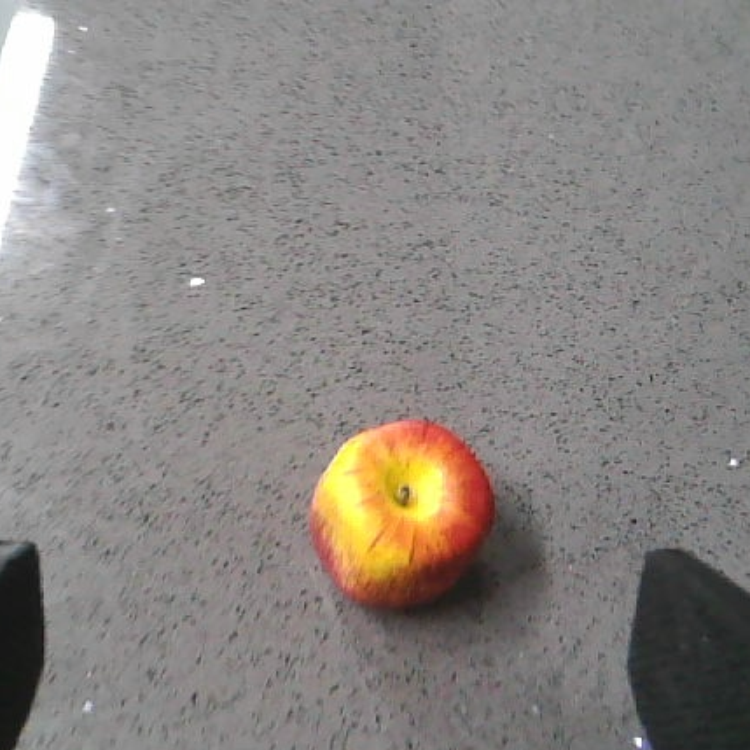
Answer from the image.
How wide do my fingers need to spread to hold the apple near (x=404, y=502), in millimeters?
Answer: ~64 millimeters
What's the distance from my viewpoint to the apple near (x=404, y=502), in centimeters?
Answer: ~32.6 centimeters
